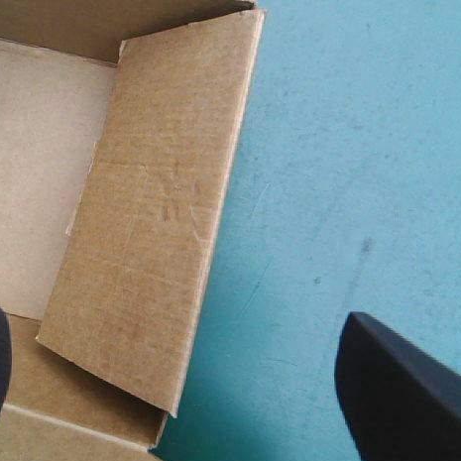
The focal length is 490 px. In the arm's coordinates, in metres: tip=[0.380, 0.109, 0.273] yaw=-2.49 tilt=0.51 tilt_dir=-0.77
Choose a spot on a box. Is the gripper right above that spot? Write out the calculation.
Box: at (42, 178)
Where the gripper would land: (185, 324)
Gap right in the picture ≈ -0.102 m
Gap up in the picture ≈ 0.082 m
Picture right, in the arm's axes = (cos(yaw), sin(yaw)) = (cos(-2.49), sin(-2.49)) = (-0.795, -0.606)
Picture up, in the arm's axes = (-sin(yaw), cos(yaw)) = (0.606, -0.795)
Move = gap right × picture right + gap up × picture up = -0.102 × (-0.795, -0.606) + 0.082 × (0.606, -0.795) = (0.131, -0.003) m
Goal = tip + move = (0.380, 0.109) + (0.131, -0.003) = (0.511, 0.106) m
Distance to move = √(0.131² + (-0.003)²) = 0.131 m
Lined up (within 0.02 m)? 0.131 ≥ 0.02, so no
